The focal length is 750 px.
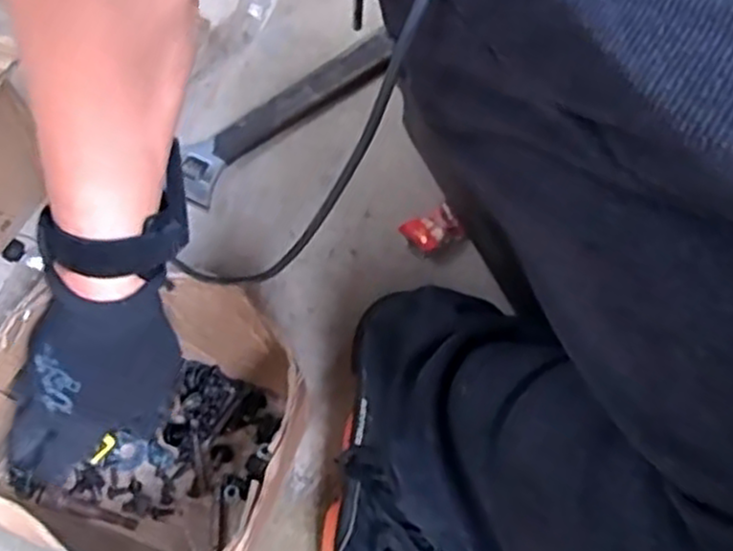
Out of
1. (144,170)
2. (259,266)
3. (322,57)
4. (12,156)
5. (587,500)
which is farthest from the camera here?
(322,57)

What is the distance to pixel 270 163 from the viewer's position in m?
0.618

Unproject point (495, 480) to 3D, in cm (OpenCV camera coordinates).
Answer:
(4.4, 7.1, 26.5)

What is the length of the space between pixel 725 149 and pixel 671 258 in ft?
0.113

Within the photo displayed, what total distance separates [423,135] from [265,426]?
261 mm

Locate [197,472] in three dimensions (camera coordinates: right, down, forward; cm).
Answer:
(-11.6, 13.4, 51.8)

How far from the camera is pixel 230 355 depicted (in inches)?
20.87

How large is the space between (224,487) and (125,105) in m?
0.291

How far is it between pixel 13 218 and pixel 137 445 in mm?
195

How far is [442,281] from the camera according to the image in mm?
583

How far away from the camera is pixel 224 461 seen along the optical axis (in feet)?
1.708

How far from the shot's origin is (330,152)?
63.1 centimetres

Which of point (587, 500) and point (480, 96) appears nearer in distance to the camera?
point (587, 500)

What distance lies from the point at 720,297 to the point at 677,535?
5.7 centimetres

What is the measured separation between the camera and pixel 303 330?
564 millimetres

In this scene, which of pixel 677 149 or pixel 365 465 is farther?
pixel 365 465

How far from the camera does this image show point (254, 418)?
531 millimetres

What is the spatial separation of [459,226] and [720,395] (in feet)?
1.395

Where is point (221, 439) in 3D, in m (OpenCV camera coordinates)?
(-0.101, 0.113, 0.525)

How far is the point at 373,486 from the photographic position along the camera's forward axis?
0.443 meters

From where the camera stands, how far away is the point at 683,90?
0.540 feet

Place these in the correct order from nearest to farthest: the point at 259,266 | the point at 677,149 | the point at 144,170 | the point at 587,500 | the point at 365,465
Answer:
the point at 677,149 → the point at 587,500 → the point at 144,170 → the point at 365,465 → the point at 259,266

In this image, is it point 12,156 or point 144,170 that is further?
point 12,156
